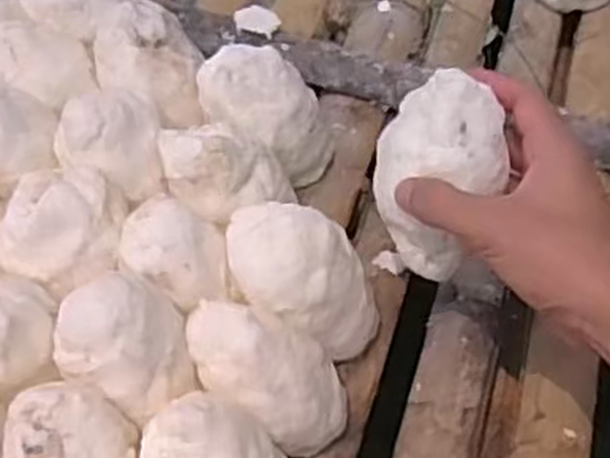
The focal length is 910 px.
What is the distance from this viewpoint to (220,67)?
0.556 m

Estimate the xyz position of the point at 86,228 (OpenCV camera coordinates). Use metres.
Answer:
(-0.119, -0.001, 0.491)

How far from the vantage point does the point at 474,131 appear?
457 millimetres

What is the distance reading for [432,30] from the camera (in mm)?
697

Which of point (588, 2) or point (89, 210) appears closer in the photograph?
point (89, 210)

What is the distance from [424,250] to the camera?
49.2cm

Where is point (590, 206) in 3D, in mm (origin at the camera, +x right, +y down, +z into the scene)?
(134, -11, 428)

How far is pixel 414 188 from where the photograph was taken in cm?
45.9

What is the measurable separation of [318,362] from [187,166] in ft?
0.433

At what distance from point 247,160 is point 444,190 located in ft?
0.420

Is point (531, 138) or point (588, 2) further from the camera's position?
point (588, 2)

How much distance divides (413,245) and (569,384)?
0.426ft

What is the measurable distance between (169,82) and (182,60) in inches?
0.64

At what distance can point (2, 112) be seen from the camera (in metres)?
0.531

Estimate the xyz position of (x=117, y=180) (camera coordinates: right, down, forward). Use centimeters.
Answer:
(-10.8, -2.8, 52.1)

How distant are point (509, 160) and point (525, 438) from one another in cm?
15.7

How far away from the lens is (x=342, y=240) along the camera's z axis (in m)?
0.501

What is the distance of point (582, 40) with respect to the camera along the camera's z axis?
2.257 ft

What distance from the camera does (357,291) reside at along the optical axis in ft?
1.668

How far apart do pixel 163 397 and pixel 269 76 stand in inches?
8.16
